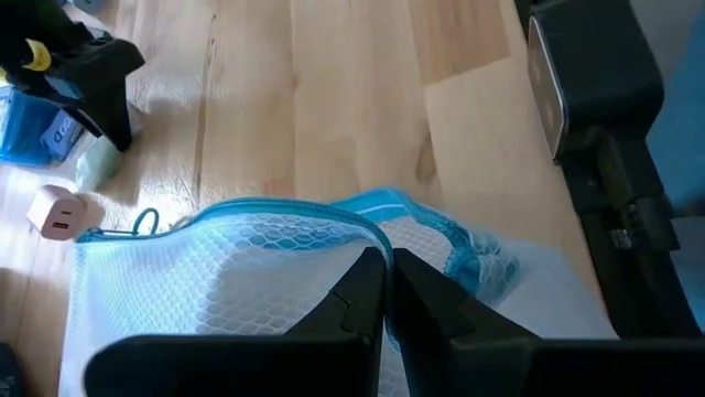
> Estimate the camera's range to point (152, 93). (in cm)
34.1 cm.
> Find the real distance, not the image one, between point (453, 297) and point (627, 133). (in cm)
roughly 8.2 cm
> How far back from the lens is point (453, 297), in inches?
Roughly 2.8 in.
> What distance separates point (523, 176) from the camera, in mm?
The depth is 156 mm.
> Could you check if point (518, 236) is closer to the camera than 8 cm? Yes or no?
no
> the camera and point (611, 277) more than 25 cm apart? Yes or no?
no
